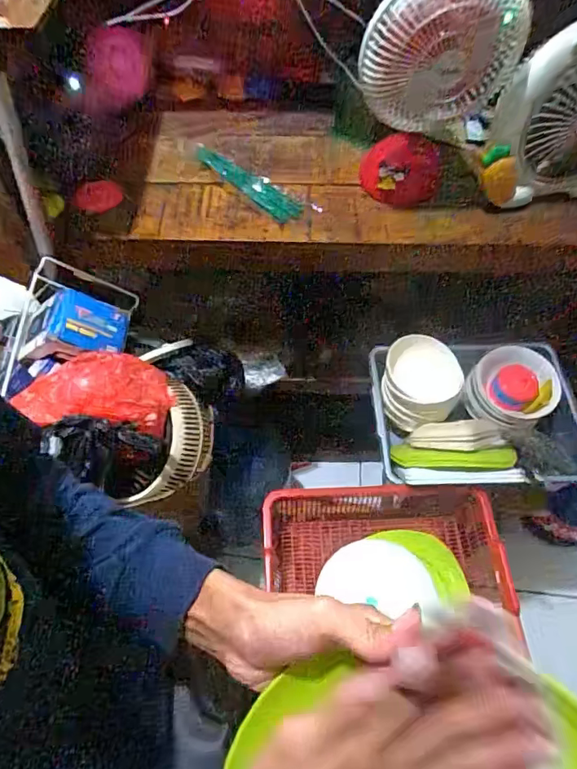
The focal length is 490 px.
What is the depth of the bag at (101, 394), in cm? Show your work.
Endpoints: (13, 396), (169, 410)
Real span: about 24.8 cm
Span in pixels = sqrt((169 - 13)^2 + (410 - 396)^2) = 157 px
Distance from the camera = focal length * real span / span in pixels = 490 * 24.8 / 157 = 77.4 cm
